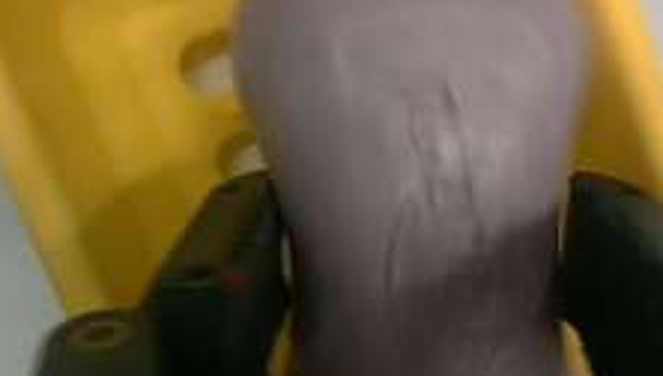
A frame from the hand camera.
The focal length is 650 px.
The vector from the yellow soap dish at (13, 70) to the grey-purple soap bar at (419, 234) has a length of 0.060 meters.
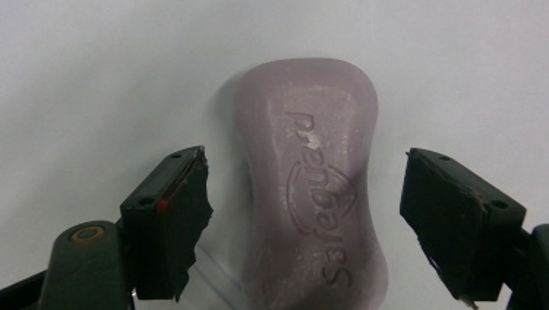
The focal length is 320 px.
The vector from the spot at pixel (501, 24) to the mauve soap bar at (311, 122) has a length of 0.104 meters.
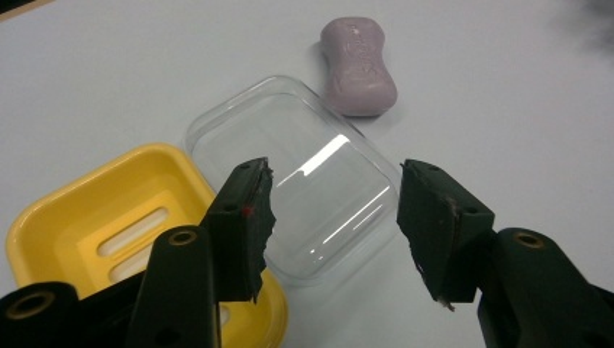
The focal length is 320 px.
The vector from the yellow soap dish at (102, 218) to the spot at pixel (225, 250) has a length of 0.140 meters.
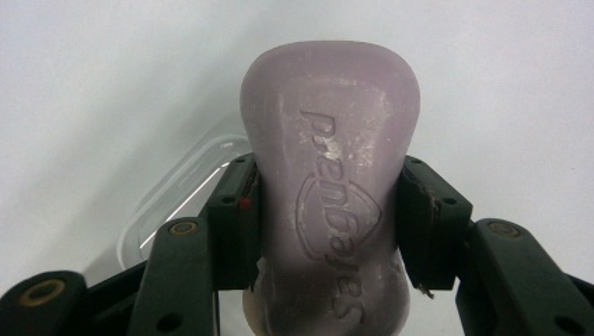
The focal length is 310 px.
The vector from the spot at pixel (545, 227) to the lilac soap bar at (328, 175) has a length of 0.164 meters.
